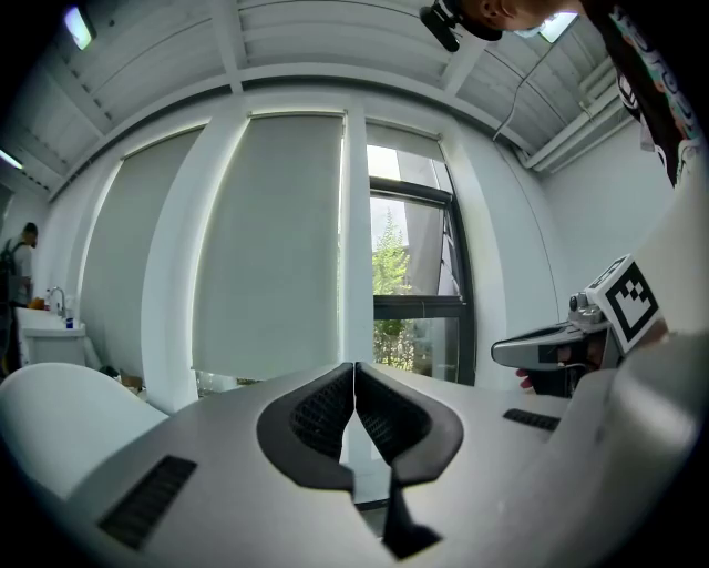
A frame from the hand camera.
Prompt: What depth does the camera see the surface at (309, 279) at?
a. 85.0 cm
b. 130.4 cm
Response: a

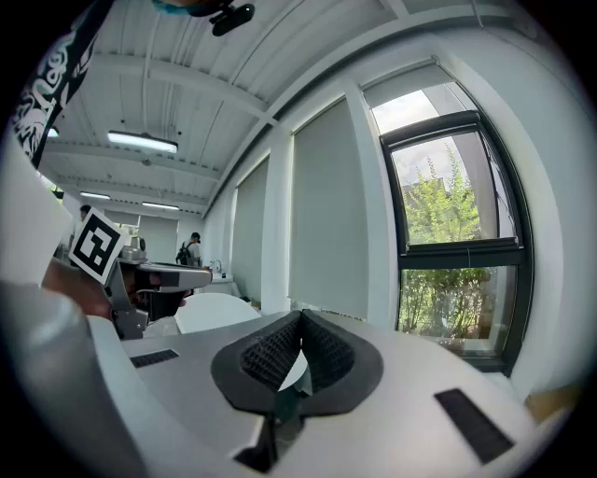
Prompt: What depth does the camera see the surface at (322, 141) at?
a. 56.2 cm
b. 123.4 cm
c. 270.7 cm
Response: b

